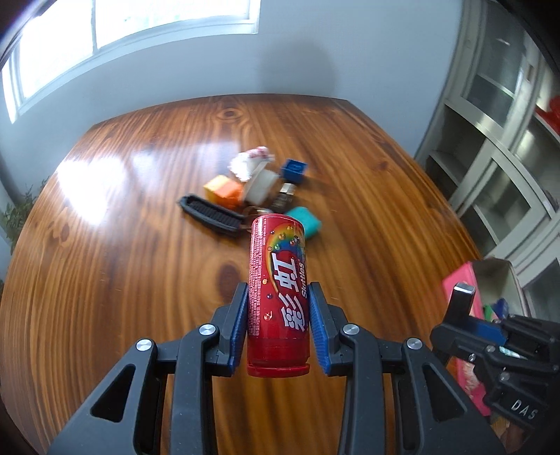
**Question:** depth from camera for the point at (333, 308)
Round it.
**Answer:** 4 inches

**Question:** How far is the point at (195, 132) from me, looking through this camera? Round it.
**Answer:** 17 inches

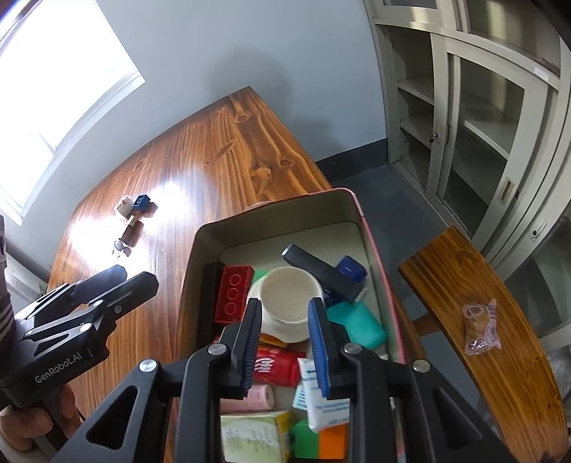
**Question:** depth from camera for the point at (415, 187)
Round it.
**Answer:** 44 inches

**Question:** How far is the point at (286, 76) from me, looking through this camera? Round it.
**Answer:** 32 inches

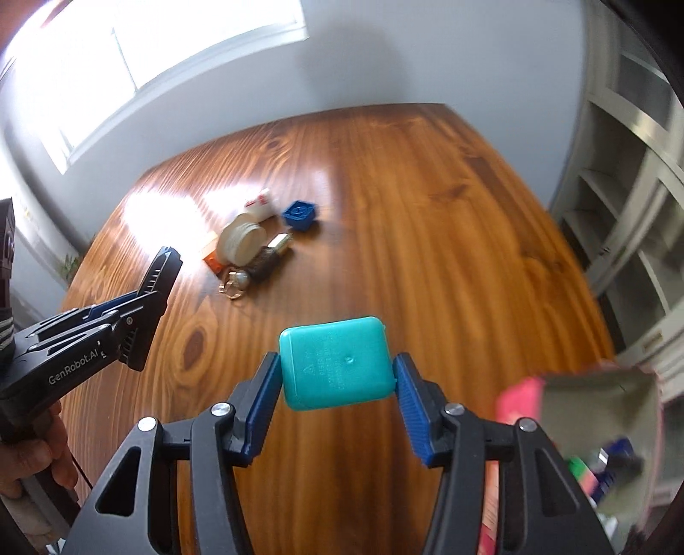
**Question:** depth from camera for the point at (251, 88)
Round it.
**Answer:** 22 inches

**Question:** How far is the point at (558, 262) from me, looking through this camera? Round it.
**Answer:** 9 inches

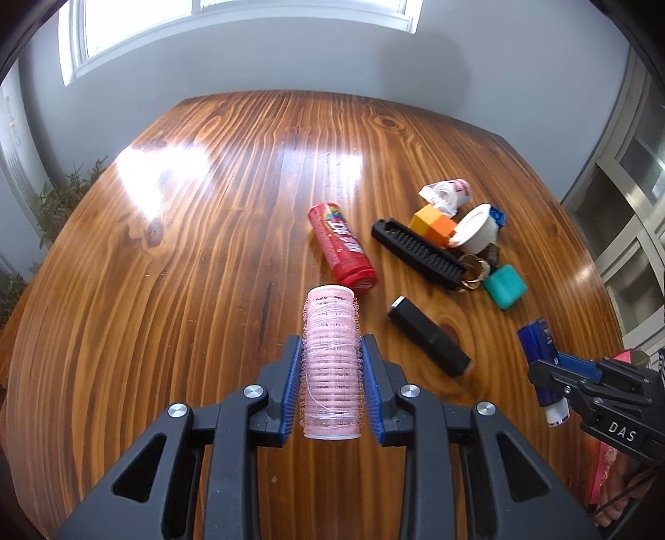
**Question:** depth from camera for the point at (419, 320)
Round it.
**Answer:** 8 inches

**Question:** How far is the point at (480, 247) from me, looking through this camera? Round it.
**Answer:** 9 inches

